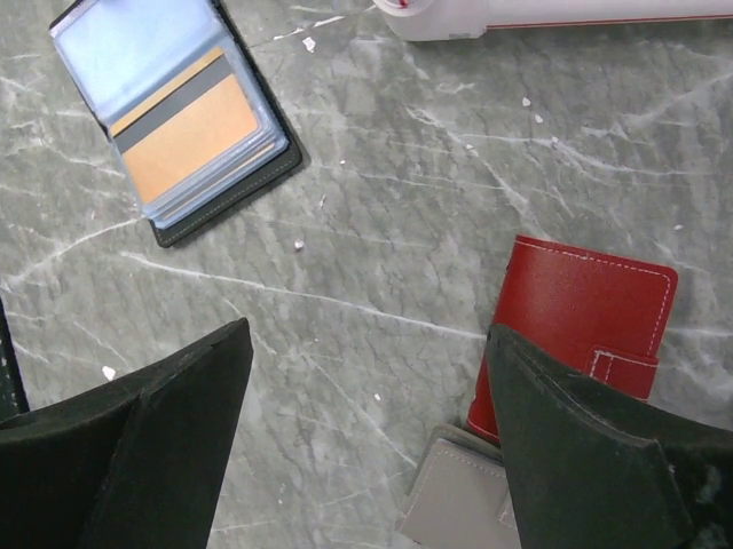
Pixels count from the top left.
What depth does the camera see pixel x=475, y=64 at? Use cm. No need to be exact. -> about 25cm
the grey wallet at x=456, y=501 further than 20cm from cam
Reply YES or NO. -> YES
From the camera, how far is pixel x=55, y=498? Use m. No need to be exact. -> about 0.06m
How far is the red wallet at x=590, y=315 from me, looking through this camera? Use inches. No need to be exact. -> about 9in
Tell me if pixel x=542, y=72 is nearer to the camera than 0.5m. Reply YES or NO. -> YES
